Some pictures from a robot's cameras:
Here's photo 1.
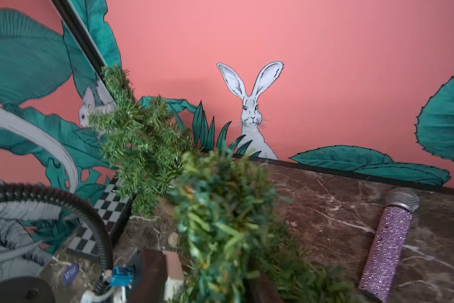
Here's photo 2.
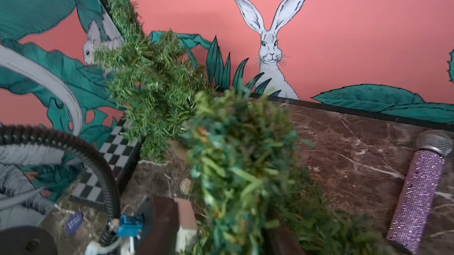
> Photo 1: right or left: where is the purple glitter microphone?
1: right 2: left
1
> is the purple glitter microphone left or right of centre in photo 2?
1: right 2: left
1
